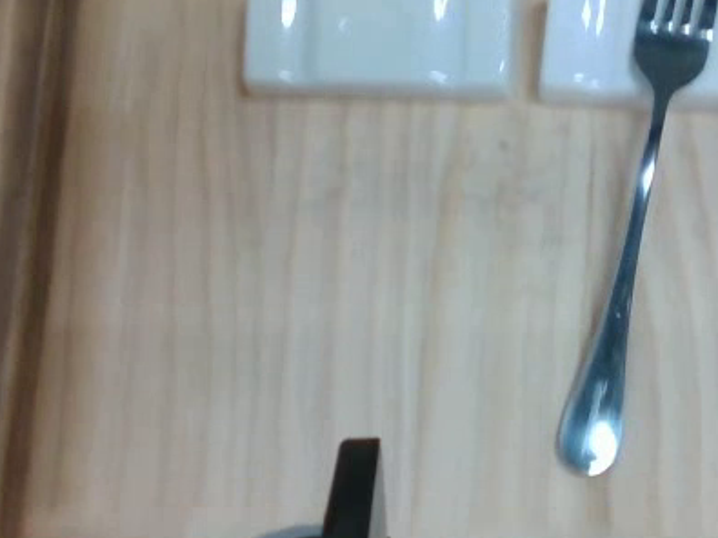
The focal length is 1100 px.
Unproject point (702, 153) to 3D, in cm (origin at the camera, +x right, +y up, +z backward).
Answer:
(12.5, 4.2, -39.5)

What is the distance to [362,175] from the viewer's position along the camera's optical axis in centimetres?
42.4

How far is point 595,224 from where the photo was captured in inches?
15.67

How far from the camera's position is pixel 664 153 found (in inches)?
15.64

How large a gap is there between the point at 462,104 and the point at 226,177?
3.79 inches

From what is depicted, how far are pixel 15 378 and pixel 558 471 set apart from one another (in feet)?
0.599

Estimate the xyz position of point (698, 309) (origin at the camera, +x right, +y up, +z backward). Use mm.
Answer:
(120, -14, -382)

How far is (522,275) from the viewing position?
400 mm

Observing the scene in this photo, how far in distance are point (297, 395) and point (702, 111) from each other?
182mm

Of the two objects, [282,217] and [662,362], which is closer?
[662,362]

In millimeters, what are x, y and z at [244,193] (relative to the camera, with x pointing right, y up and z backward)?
(-44, 29, -434)

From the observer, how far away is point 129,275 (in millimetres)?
438

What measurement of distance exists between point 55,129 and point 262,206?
0.348ft

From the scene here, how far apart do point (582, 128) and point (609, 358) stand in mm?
88

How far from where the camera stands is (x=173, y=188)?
1.449 ft

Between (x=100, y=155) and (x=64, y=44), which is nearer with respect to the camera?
(x=64, y=44)

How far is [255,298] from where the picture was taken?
0.423 m

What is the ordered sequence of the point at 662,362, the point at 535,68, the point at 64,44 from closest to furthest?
the point at 64,44 → the point at 662,362 → the point at 535,68

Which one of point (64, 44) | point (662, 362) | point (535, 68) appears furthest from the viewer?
point (535, 68)

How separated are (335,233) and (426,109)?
0.194 ft

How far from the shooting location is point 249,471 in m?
0.408

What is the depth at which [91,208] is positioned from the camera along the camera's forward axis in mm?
448

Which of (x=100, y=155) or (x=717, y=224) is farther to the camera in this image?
(x=100, y=155)
